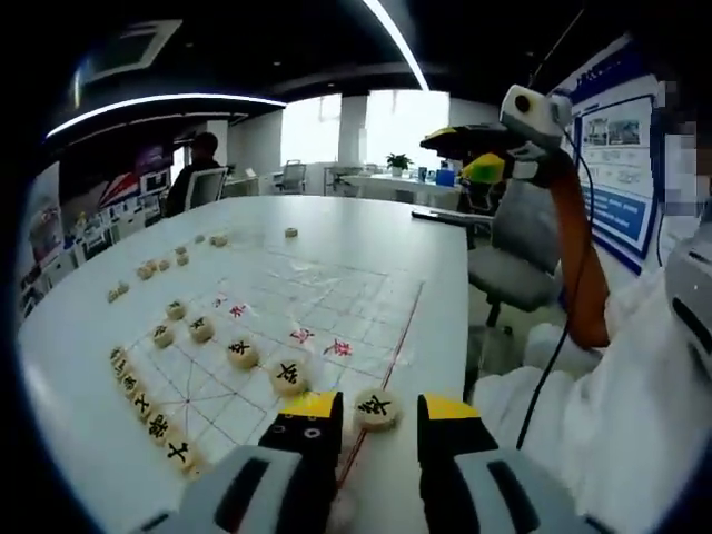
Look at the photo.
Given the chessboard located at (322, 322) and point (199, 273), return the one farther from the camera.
Point (199, 273)
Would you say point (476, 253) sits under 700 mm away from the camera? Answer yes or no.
No
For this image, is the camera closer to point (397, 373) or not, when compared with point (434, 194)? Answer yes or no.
Yes
